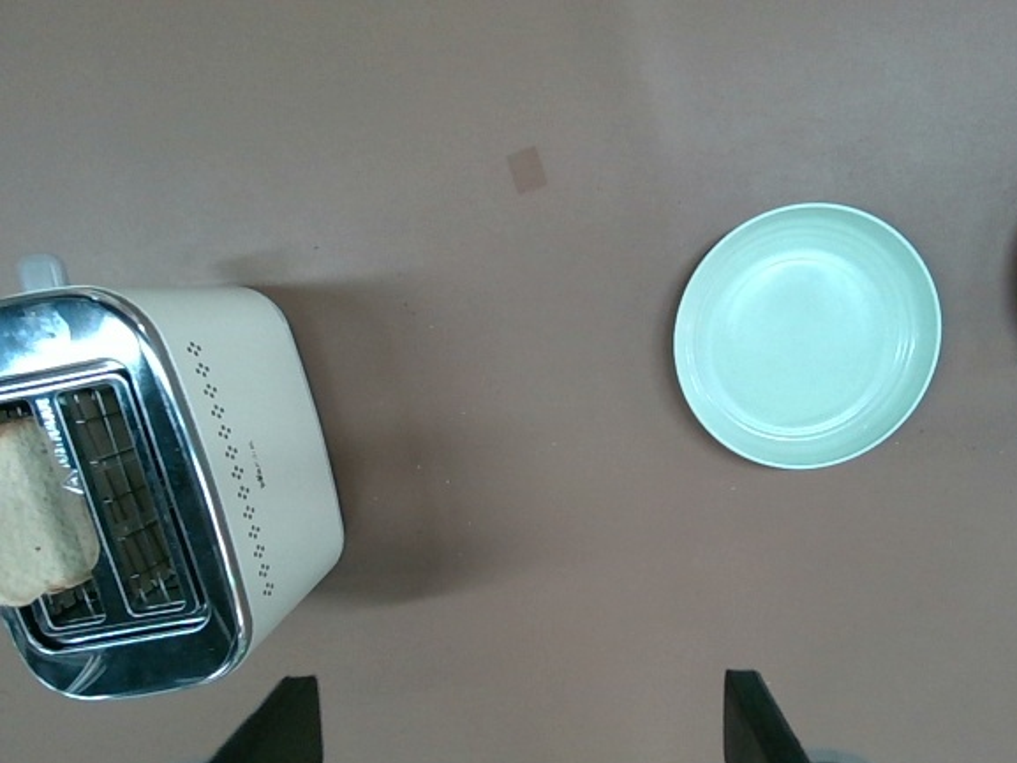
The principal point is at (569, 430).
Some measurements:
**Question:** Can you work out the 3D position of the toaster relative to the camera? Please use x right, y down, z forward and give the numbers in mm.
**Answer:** (-224, -19, 380)

